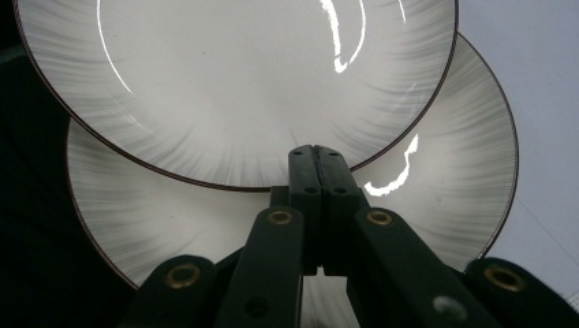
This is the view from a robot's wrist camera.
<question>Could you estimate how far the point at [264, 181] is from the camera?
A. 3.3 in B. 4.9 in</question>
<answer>B. 4.9 in</answer>
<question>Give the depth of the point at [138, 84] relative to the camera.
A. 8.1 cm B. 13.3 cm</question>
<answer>B. 13.3 cm</answer>
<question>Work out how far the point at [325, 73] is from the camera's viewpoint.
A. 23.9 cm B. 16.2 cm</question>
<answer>B. 16.2 cm</answer>
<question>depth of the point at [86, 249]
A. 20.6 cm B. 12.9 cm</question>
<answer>A. 20.6 cm</answer>
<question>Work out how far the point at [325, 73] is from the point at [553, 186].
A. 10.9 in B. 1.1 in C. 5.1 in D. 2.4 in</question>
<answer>C. 5.1 in</answer>
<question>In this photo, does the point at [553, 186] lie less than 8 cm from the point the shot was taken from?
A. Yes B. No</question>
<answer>B. No</answer>
